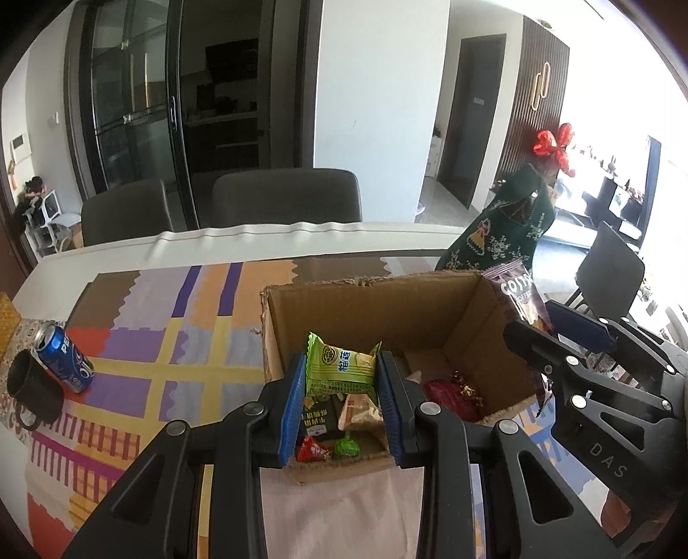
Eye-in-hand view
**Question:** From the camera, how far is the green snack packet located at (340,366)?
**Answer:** about 11.9cm

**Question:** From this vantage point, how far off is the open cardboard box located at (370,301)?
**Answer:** about 24.6cm

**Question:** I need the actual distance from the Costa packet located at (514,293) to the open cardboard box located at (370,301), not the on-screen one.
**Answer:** about 14.9cm

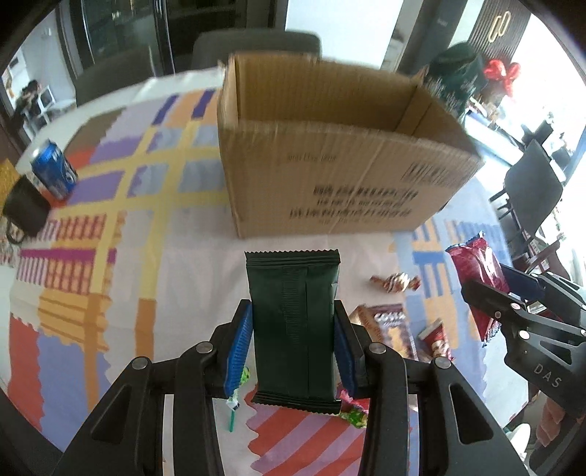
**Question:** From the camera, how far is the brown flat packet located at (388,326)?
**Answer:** about 20.4cm

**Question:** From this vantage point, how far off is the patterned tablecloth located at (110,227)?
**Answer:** about 23.1cm

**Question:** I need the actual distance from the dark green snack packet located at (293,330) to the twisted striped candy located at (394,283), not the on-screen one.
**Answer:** about 16.0cm

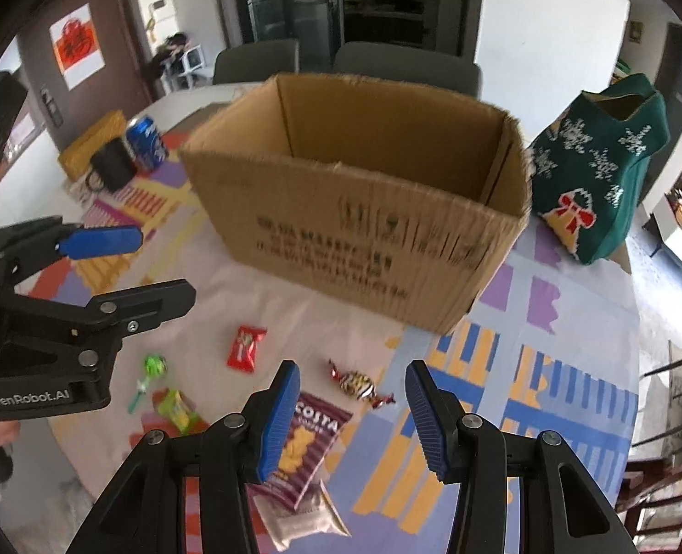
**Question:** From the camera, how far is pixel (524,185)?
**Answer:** about 12.1cm

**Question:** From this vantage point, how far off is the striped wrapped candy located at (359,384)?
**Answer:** about 20.0cm

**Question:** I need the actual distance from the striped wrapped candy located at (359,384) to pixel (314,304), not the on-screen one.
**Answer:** about 8.9cm

